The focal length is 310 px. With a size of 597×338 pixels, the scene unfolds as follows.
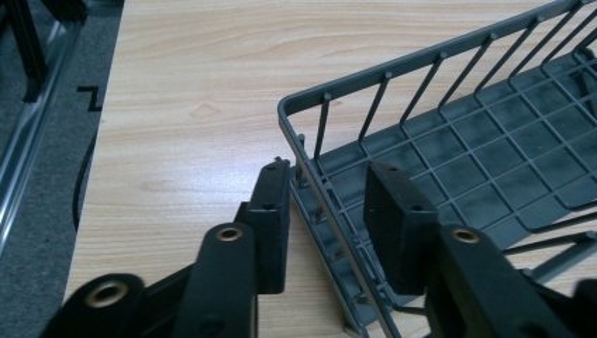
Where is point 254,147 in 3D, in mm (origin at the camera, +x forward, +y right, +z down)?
(220, -32, -16)

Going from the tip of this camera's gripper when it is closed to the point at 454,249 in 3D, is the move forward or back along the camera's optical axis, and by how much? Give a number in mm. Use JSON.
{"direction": "back", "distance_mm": 48}

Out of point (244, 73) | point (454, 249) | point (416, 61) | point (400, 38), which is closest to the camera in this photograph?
point (454, 249)

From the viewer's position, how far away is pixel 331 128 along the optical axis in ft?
0.749

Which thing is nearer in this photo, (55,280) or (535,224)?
(535,224)

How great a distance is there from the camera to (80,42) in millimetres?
1125

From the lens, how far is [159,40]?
0.256 meters

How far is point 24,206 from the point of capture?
0.872 meters

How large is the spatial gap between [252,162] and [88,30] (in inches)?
51.91

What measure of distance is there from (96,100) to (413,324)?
1.173 m

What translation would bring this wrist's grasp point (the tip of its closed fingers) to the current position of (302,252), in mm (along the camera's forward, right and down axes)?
(78, -7, 45)

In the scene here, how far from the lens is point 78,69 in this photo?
3.520 feet

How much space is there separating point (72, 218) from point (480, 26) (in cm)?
103.3

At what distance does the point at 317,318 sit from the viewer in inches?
7.01

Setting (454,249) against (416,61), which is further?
(416,61)

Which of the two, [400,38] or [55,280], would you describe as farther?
[55,280]

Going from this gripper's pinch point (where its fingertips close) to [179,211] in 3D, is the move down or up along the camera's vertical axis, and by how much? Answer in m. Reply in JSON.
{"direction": "down", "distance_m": 0.021}

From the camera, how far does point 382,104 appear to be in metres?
0.238

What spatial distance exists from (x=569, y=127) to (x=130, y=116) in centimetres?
33.3

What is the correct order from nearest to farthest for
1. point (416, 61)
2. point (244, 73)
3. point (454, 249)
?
point (454, 249) < point (416, 61) < point (244, 73)

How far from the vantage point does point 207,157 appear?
0.216 metres

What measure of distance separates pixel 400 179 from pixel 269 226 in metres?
0.041

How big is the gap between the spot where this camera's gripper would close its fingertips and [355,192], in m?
0.099

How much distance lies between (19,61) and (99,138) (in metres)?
1.250

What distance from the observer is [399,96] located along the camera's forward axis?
24.2cm

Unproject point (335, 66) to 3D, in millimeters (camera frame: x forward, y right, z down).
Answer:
(251, 31, -84)

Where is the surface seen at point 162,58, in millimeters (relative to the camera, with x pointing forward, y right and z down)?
(249, -111, -91)
